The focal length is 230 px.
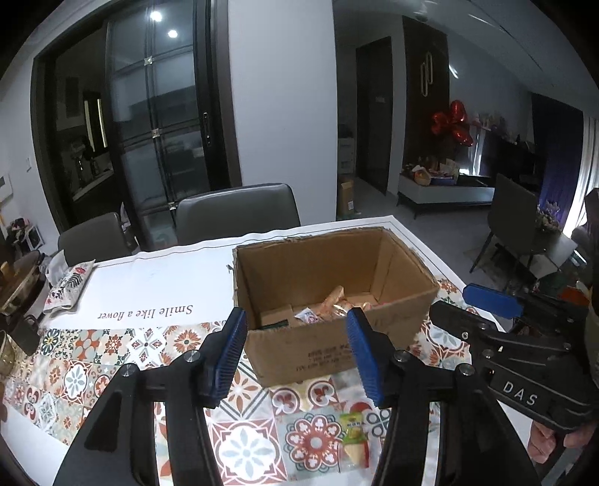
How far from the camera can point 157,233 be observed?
4.744ft

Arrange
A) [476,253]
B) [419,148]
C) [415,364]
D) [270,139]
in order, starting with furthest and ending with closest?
[419,148] > [476,253] > [270,139] > [415,364]

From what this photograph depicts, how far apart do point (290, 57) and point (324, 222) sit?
3.582 ft

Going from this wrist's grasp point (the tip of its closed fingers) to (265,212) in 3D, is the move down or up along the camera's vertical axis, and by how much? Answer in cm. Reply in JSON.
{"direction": "up", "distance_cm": 15.7}

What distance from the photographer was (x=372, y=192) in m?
2.800

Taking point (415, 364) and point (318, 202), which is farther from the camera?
point (318, 202)

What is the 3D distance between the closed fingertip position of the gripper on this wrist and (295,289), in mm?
246

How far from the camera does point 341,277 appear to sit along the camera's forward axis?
382 mm

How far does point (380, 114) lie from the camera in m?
2.402

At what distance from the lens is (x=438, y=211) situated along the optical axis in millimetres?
2327

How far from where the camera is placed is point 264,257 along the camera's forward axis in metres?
0.324

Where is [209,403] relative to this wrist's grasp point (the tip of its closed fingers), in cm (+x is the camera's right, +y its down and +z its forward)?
(-3.0, 1.7, -6.7)

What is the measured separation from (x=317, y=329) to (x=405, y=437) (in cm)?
17.0

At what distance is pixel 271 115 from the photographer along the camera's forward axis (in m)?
1.093

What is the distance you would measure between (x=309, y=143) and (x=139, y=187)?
3.717ft

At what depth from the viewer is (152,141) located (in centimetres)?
107.8

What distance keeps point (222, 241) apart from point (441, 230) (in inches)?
85.42

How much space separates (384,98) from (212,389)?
309.5 centimetres

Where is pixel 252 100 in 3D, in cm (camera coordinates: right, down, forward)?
(-23.7, -82.5, 101.9)

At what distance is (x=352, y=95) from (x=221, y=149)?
2701 millimetres

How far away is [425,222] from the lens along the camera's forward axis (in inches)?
82.87

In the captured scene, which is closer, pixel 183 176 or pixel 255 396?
pixel 255 396

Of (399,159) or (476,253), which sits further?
(399,159)

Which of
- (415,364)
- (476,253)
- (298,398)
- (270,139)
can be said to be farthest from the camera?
(476,253)

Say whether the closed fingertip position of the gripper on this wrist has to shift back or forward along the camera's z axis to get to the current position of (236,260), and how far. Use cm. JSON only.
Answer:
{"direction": "forward", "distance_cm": 15.7}

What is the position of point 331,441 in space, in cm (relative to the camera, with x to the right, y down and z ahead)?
(4.4, 23.8, 21.9)

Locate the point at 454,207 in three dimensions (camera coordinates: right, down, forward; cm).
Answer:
(187.3, -55.9, 222.4)
